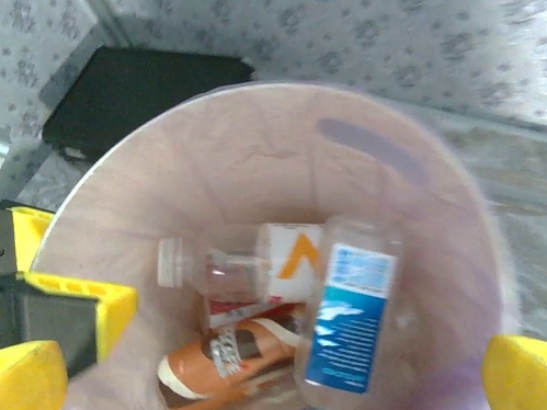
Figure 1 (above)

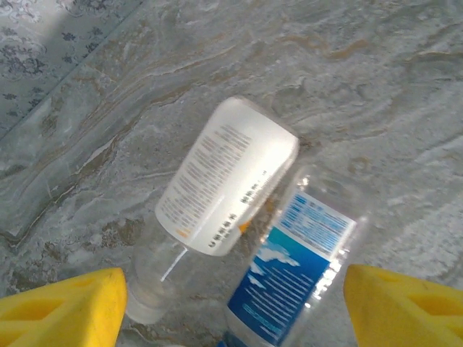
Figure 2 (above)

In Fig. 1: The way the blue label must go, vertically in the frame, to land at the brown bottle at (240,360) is down.
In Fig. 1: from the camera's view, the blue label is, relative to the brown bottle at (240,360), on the right.
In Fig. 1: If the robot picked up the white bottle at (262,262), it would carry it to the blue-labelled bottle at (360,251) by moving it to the right in the frame.
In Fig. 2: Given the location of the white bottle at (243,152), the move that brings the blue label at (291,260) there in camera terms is 29 mm left, 66 mm up and 9 mm forward.
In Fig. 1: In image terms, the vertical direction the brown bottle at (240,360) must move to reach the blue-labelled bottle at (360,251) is up.
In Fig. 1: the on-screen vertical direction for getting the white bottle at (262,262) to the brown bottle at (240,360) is down
